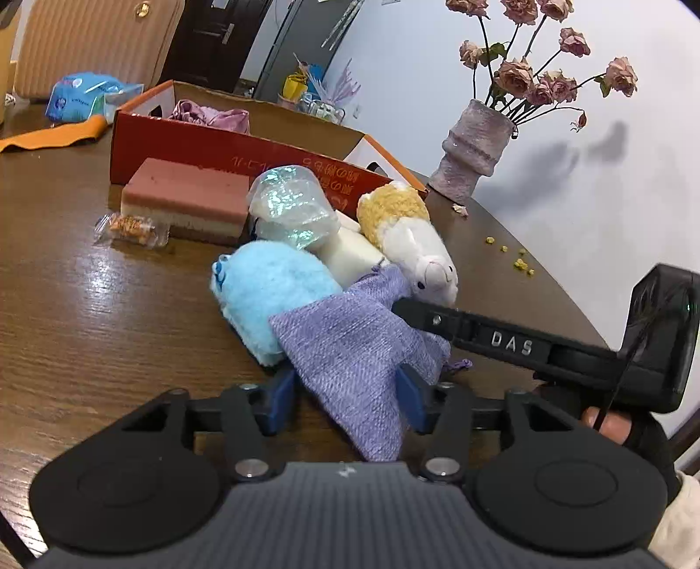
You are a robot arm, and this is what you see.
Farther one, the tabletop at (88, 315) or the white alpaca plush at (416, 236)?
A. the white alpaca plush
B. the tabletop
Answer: A
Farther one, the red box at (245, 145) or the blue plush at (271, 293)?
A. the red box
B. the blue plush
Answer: A
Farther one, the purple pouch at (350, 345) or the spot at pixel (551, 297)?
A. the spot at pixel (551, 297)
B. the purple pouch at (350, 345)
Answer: A
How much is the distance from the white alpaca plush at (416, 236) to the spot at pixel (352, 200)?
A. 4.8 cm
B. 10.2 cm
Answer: B
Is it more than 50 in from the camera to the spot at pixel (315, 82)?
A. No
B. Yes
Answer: B
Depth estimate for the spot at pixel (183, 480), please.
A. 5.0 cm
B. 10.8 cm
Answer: A
